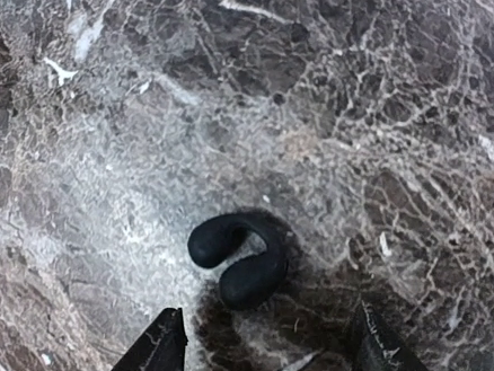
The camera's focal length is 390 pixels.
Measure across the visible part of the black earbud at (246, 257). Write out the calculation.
Physical span ≈ 2.5 cm
Opposite edges: (216, 217), (272, 293)
Span in the image = √((272 - 216)² + (293 - 217)²) = 94 px
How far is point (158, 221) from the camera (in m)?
0.110
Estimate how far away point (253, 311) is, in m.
0.101
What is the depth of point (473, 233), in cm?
9.4
